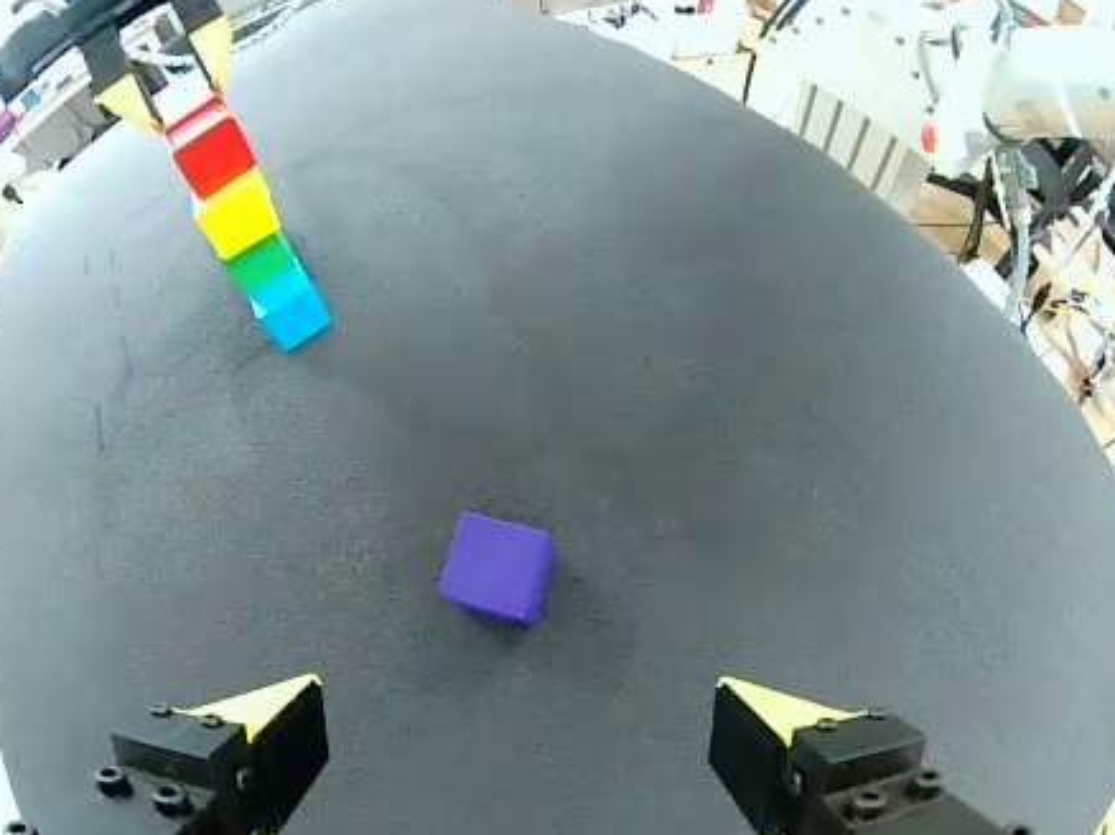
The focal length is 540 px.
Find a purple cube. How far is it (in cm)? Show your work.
Position in the image: (500, 561)
Edge pixels: (449, 554), (545, 580)
Size in the image = √((545 − 449)² + (580 − 554)²) = 99 px
True size ≈ 3.3 cm
Distance from the camera = focal length × true size / size in the image = 540 × 3.3 / 99 = 18.0 cm
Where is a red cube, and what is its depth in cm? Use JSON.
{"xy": [212, 148], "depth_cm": 16.0}
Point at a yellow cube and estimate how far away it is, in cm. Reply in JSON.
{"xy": [232, 217], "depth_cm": 18.5}
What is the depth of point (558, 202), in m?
0.270
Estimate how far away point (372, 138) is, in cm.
32.0
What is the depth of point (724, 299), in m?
0.235
